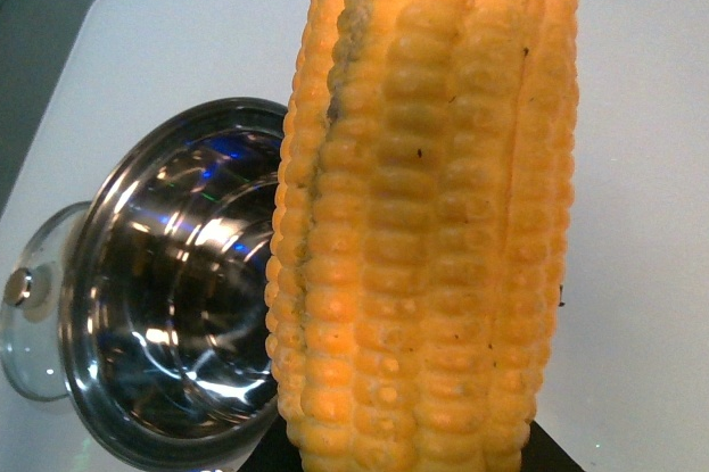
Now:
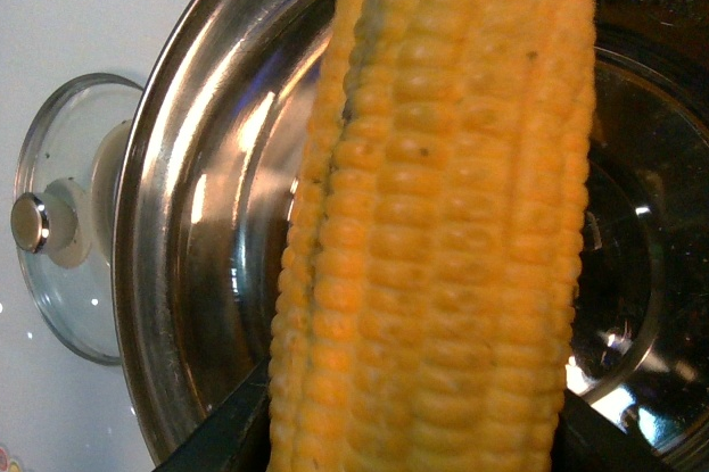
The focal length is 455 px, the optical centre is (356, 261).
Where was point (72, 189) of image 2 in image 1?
[52, 269]
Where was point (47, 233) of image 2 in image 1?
[27, 295]
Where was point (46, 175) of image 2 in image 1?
[38, 260]
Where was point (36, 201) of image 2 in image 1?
[27, 273]
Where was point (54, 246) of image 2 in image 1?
[29, 304]
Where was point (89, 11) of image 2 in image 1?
[92, 169]
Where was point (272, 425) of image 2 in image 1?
on the gripper
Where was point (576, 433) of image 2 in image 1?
on the gripper
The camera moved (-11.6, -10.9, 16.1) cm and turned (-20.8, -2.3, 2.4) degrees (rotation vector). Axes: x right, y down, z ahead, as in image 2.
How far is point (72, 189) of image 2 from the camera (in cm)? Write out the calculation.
Match in image 1: (52, 269)
Lens distortion: small
Without the rotation = (52, 269) rotated by (20.8, 2.3, -2.4) degrees = (59, 113)
Disparity in y = 113 - 189 = -76 px
Pixels from centre = 113 - 261 = -148 px
Depth = (focal length · move down - pixels from centre · move ahead) / disparity = (455 · (-10.9) - (-148) · 16.1) / (-76) = (-4959.5 - (-2382.8)) / (-76) = -2576.7 / (-76) = 33.9 cm
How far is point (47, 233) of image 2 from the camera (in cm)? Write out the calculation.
Match in image 1: (27, 295)
Lens distortion: small
Without the rotation = (27, 295) rotated by (20.8, 2.3, -2.4) degrees = (42, 141)
Disparity in y = 141 - 233 = -92 px
Pixels from centre = 141 - 261 = -120 px
Depth = (focal length · move down - pixels from centre · move ahead) / disparity = (455 · (-10.9) - (-120) · 16.1) / (-92) = (-4959.5 - (-1932)) / (-92) = -3027.5 / (-92) = 32.9 cm
